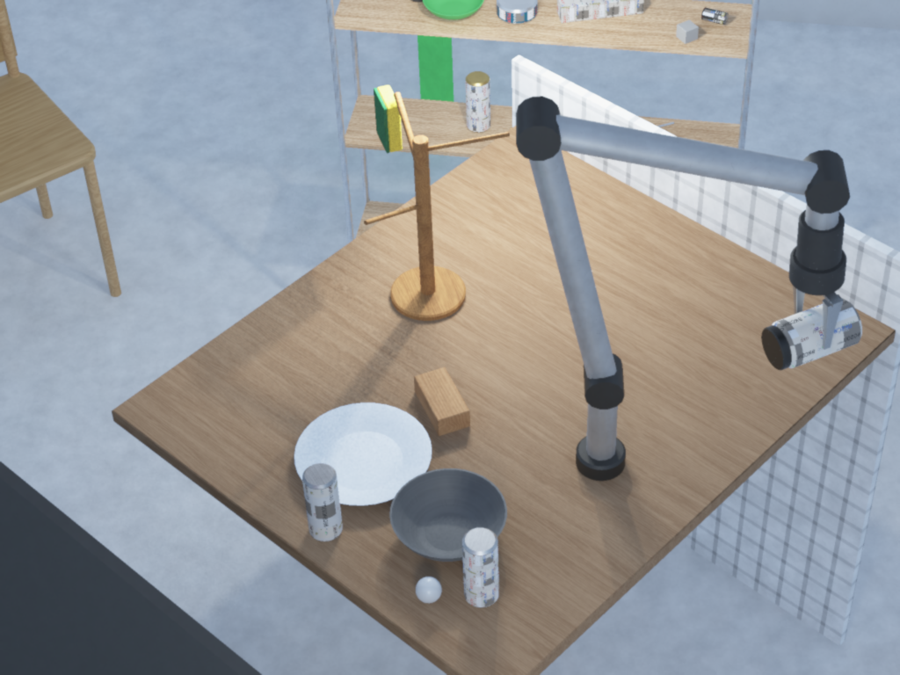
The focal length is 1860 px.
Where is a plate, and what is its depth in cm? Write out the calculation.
Location: (366, 450)
Edge pixels: (294, 453), (431, 453)
Apparent size = 431 - 294 = 137 px
Actual size ≈ 22.3 cm
Distance from the camera = focal length × actual size / apparent size = 1860 × 22.3 / 137 = 302.8 cm
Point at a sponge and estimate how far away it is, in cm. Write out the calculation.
Location: (388, 119)
Edge pixels: (385, 85), (390, 151)
Apparent size = √((390 - 385)² + (151 - 85)²) = 66 px
Actual size ≈ 11.4 cm
Distance from the camera = focal length × actual size / apparent size = 1860 × 11.4 / 66 = 321.3 cm
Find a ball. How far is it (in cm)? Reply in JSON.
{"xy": [428, 590], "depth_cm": 281.5}
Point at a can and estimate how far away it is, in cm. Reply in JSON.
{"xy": [322, 502], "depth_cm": 286.2}
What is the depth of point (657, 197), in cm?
349.1
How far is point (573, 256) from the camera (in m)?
2.68
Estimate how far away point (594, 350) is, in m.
2.82
